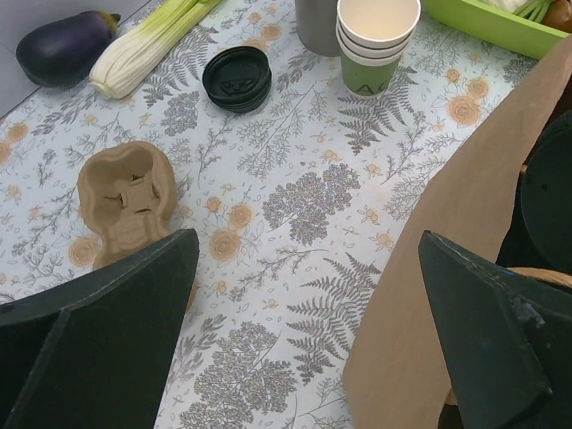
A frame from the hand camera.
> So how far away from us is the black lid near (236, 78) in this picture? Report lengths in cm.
It's about 53.4 centimetres away.
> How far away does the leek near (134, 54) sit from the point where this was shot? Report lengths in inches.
I'd estimate 21.3 inches.
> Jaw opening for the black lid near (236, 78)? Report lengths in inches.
Around 3.6 inches, I'd say.
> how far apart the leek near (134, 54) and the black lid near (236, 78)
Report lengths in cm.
Straight line: 14.8 centimetres.
